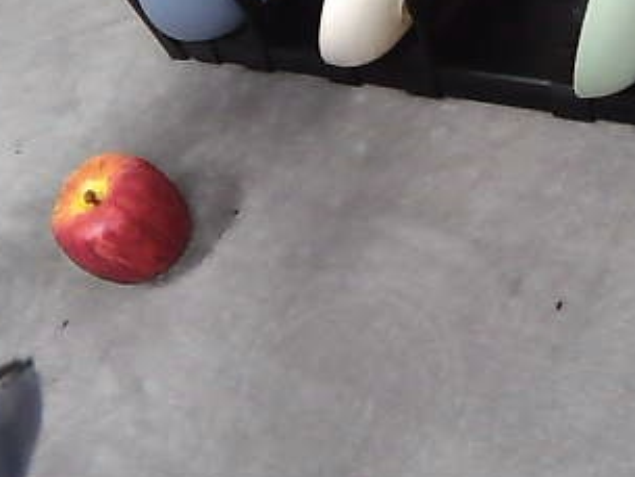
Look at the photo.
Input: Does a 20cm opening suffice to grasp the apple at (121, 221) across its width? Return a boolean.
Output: true
